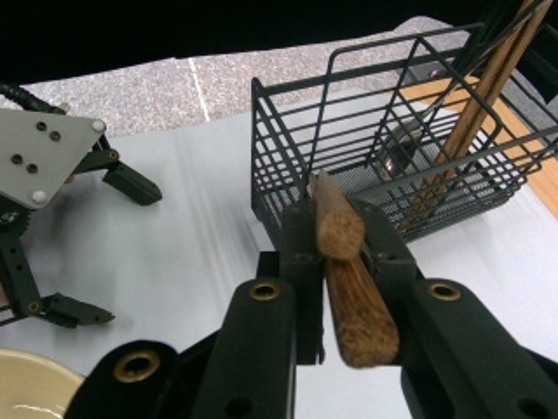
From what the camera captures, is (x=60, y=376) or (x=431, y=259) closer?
(x=60, y=376)

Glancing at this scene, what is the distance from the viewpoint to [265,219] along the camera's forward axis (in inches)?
11.55

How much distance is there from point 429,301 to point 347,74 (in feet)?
0.601

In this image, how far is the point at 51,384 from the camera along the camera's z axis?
0.538ft

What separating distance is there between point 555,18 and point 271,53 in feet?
3.057

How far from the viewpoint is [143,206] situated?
309mm

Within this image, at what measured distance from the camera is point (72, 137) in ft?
0.645

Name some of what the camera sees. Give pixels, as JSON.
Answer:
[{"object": "wire basket", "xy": [415, 147]}, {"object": "wooden stick", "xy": [349, 288]}]

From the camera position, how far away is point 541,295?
0.295 m

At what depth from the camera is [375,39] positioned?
1553 millimetres

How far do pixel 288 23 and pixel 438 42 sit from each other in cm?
85.2

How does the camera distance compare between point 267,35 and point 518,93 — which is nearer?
point 267,35

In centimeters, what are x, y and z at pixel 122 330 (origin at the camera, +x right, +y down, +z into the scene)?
(-10.5, 8.2, 25.8)

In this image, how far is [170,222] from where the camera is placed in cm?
30.4

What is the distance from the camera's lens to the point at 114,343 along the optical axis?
25.3 cm

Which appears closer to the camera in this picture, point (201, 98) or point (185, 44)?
point (185, 44)

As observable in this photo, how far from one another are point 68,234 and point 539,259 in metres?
0.383

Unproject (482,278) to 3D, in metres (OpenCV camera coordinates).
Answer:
(0.165, 0.056, 0.299)
